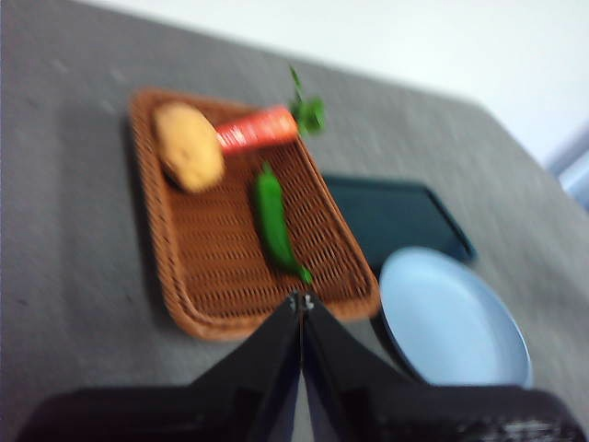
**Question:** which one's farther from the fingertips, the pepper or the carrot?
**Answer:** The carrot

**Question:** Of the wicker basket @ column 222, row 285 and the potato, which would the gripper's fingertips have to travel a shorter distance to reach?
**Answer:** The wicker basket

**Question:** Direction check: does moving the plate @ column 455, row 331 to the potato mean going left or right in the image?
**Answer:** Left

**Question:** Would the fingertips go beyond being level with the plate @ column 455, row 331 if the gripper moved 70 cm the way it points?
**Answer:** Yes

